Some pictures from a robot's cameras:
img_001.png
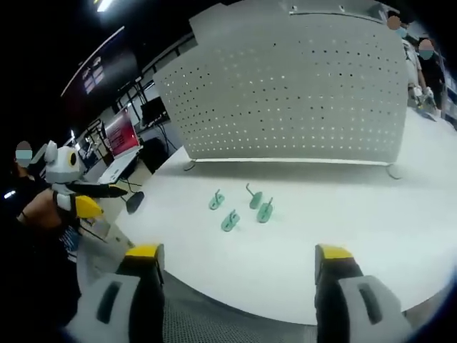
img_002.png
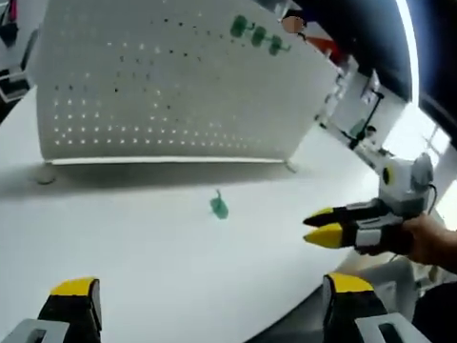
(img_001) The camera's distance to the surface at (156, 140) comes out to 2.393 m.
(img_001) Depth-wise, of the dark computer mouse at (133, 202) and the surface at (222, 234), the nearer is the surface at (222, 234).
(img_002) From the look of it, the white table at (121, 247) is 0.238 m from the camera.
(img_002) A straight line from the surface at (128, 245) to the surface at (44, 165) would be 0.246 m long.
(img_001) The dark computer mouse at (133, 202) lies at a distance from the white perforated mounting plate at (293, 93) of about 0.607 m.
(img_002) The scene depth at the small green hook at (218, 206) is 0.377 m.
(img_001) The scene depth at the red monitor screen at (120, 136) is 0.656 m.
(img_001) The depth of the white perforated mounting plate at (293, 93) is 0.283 m.
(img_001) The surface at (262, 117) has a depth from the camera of 0.356 m.
